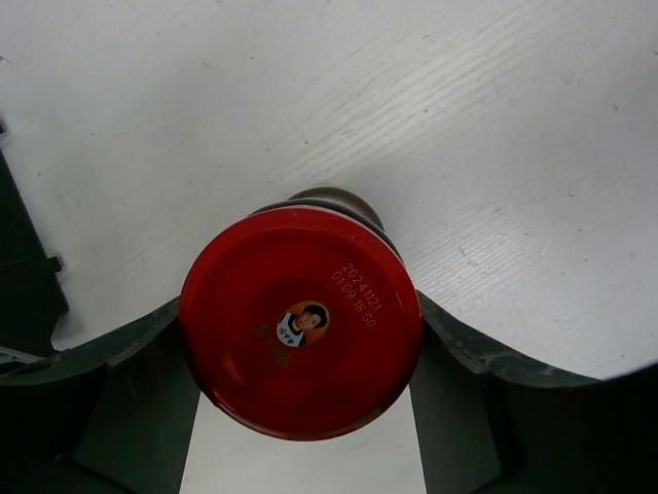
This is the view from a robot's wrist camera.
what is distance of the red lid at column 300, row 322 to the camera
11.0 cm
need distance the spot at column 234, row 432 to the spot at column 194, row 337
19.0 cm
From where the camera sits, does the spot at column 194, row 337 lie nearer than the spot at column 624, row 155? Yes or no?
Yes
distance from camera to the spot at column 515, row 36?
20.8 cm
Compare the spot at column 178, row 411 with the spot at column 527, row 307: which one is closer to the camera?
The spot at column 178, row 411
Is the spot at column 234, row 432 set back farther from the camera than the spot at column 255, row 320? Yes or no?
Yes
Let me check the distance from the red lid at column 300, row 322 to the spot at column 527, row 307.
17.7 cm
